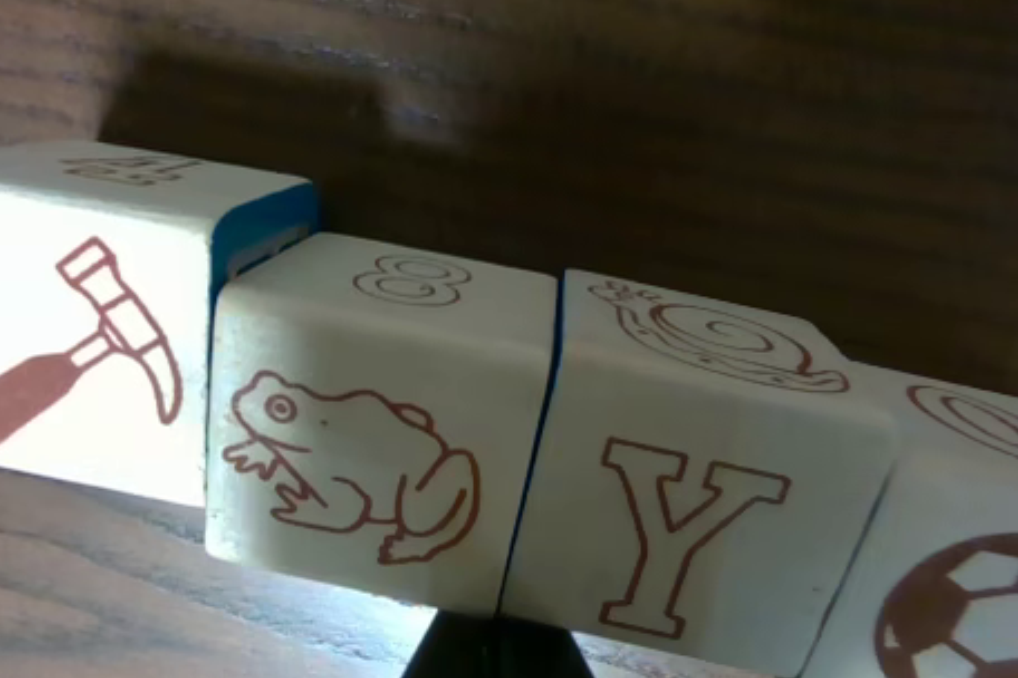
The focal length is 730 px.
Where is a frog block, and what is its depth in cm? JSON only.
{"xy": [347, 462], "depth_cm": 6.7}
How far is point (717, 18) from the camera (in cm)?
7.8
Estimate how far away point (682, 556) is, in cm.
6.6
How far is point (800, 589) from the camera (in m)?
0.066
